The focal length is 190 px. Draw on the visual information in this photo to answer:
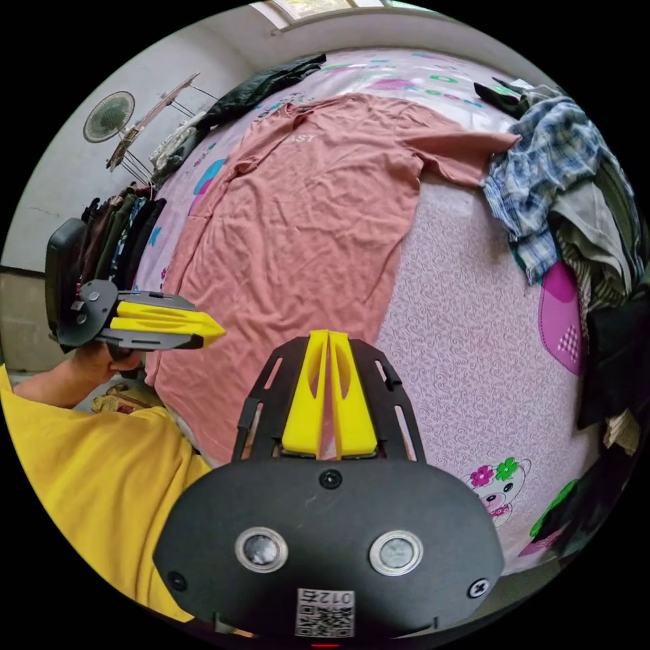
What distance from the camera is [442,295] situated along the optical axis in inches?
5.59

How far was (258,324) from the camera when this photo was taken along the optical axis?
0.192 m

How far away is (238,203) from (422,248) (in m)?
0.250

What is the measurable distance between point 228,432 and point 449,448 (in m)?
0.242

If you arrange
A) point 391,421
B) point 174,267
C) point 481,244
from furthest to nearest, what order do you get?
point 174,267 → point 481,244 → point 391,421

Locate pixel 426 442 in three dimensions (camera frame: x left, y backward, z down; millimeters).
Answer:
(-89, -135, 97)

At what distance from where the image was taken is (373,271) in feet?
0.534

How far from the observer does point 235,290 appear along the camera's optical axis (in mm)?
208

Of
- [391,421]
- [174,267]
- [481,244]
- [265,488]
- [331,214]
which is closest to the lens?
[265,488]

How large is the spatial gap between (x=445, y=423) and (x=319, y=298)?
0.161 m

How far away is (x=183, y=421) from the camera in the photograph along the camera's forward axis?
23.6 cm

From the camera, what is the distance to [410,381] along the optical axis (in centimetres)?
14.7

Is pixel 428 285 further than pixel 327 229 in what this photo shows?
No

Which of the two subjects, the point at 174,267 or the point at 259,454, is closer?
the point at 259,454

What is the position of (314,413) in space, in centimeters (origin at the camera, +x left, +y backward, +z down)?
(0.4, -6.9, 3.1)

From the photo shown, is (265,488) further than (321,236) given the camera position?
No

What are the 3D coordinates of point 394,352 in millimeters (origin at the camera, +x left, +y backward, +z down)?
(-59, -154, 18)

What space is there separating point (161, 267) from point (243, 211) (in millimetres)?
280

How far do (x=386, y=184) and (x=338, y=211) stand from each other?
2.48 inches

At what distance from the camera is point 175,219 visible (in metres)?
0.329

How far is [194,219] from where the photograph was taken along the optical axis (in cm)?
26.5

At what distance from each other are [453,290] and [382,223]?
3.60 inches

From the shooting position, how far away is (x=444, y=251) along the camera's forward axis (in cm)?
14.3
